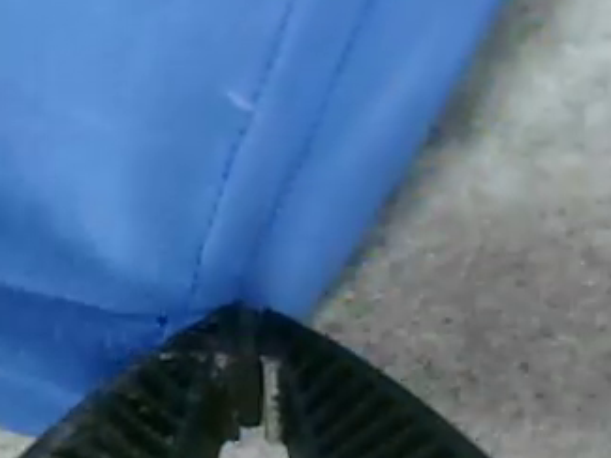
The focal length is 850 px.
depth of the point at (x=563, y=194)
Give it in centimetres. Just the number.
11.4
Check which of the point at (x=476, y=434) and the point at (x=81, y=10) is farther from the camera.
point at (x=476, y=434)
What is the Euclidean distance between the point at (x=316, y=222) and the point at (x=81, y=10) in centimetres? Just the number.
4.1
Less than 20 cm from the camera: is that where the point at (x=517, y=81) is? Answer yes or no.
Yes
At what distance from the camera does the point at (x=42, y=152) appear in centimetres? Just the number.
11.6
